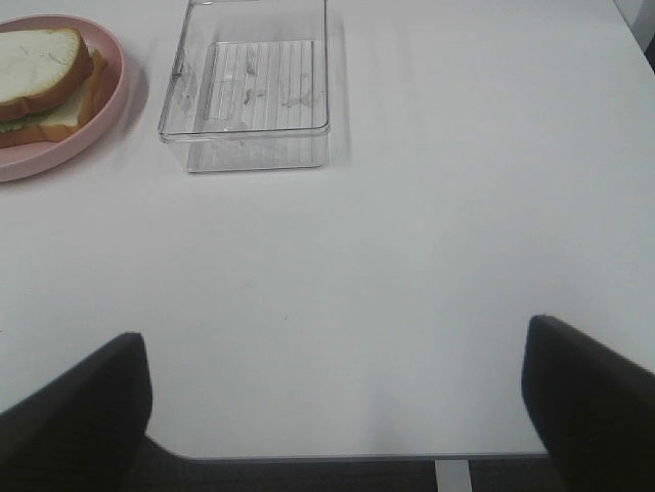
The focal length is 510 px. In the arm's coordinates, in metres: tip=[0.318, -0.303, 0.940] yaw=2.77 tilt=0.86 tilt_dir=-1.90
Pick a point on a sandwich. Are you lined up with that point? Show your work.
Sandwich: at (43, 80)
Spot straight below the gripper: (335, 446)
Error right in the picture: about -0.237 m
Error up in the picture: about 0.279 m
Picture right, in the arm's axes = (cos(yaw), sin(yaw)) = (cos(2.77), sin(2.77)) = (-0.932, 0.363)
Picture up, in the arm's axes = (-sin(yaw), cos(yaw)) = (-0.363, -0.932)
Move = error right * picture right + error up * picture up = -0.237 * (-0.932, 0.363) + 0.279 * (-0.363, -0.932) = (0.120, -0.346) m
New position = tip + move = (0.318, -0.303) + (0.120, -0.346) = (0.438, -0.649) m
Distance to move = sqrt(0.120^2 + (-0.346)^2) = 0.366 m
Lined up (within 0.02 m)? 0.366 >= 0.02, so no
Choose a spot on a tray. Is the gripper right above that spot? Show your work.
Tray: at (248, 88)
Spot straight below the gripper: (335, 446)
Error right in the picture: about -0.077 m
Error up in the picture: about 0.314 m
Picture right, in the arm's axes = (cos(yaw), sin(yaw)) = (cos(2.77), sin(2.77)) = (-0.932, 0.363)
Picture up, in the arm's axes = (-sin(yaw), cos(yaw)) = (-0.363, -0.932)
Move = error right * picture right + error up * picture up = -0.077 * (-0.932, 0.363) + 0.314 * (-0.363, -0.932) = (-0.042, -0.321) m
New position = tip + move = (0.318, -0.303) + (-0.042, -0.321) = (0.276, -0.624) m
Distance to move = sqrt((-0.042)^2 + (-0.321)^2) = 0.324 m
Lined up (within 0.02 m)? 0.324 >= 0.02, so no
